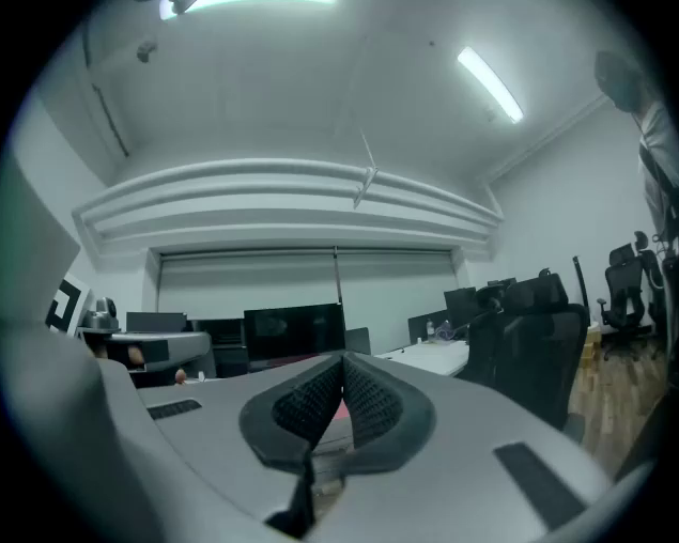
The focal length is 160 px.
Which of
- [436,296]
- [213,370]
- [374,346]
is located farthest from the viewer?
[436,296]

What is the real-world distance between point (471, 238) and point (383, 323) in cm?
198.7

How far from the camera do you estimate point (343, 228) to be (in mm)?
1532

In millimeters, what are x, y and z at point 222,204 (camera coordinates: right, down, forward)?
(-997, -575, 1171)

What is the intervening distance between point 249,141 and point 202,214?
2.991 ft

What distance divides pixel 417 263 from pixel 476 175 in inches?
79.13

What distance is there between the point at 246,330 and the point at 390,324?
132.5 cm

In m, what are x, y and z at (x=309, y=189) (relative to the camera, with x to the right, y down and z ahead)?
(-0.226, -0.616, 1.144)

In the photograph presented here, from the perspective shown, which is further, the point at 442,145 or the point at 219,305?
the point at 442,145

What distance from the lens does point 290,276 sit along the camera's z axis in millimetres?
1491

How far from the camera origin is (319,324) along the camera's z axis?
1.03 metres

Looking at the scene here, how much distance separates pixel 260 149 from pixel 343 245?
1330mm

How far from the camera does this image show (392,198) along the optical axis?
4.323 ft

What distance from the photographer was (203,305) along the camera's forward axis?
1.21 metres

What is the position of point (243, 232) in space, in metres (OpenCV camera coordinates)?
(-0.836, -0.342, 1.282)

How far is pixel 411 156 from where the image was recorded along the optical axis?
1821mm

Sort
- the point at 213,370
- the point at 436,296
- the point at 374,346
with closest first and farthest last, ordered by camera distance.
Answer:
the point at 213,370 < the point at 374,346 < the point at 436,296

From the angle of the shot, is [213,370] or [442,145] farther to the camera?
[442,145]

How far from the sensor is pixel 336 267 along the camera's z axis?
163.2 cm

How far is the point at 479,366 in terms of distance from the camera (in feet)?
2.06

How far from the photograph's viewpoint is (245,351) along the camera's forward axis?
1.25 metres

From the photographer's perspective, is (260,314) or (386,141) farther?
(386,141)

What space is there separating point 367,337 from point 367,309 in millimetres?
397
